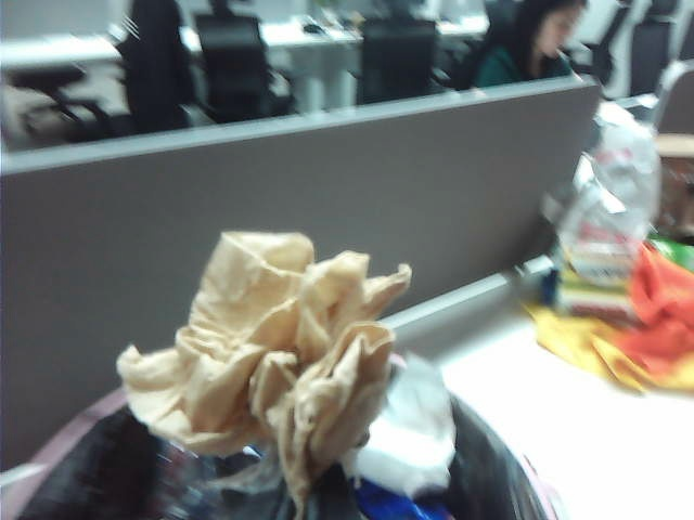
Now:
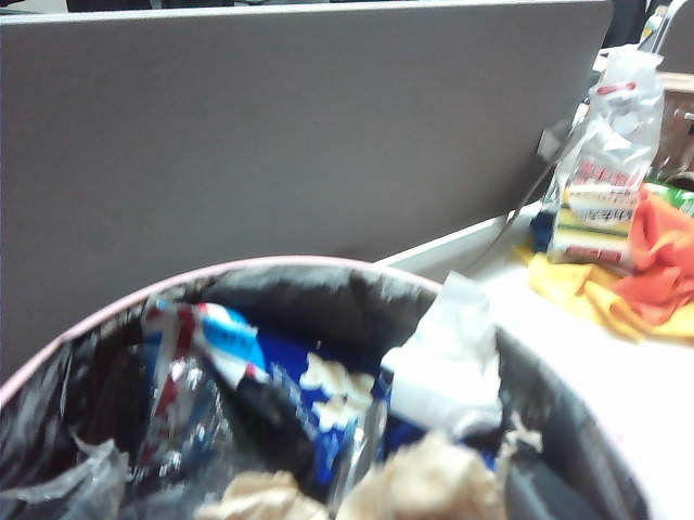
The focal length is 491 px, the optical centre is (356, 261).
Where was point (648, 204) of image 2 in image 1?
[648, 263]
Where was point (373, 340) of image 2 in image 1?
hidden
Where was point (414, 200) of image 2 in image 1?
[421, 265]
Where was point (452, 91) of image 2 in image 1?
[449, 168]
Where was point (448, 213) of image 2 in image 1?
[456, 274]
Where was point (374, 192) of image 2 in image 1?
[381, 260]
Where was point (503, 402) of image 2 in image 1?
[456, 466]
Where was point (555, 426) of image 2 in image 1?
[494, 487]
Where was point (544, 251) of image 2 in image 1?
[552, 307]
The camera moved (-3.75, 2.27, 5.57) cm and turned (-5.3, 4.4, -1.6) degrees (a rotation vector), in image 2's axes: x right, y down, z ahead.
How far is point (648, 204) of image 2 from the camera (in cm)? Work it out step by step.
In image 1: (648, 263)
Lens distortion: small
Corrected for the turn = (648, 263) rotated by (5.3, -4.4, 1.6) degrees = (600, 226)
Disparity in x = 600 - 648 = -48 px
Pixels from centre = 600 - 356 = 244 px
Depth = (focal length * move right - pixels from centre * move ahead) / disparity = (491 * (-3.75) - 244 * 5.57) / (-48) = (-1841.25 - 1359.08) / (-48) = -3200.33 / (-48) = 66.7 cm
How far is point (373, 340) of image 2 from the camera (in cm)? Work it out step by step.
In image 1: hidden, so can't triangulate
Estimated depth ~ 26.5 cm
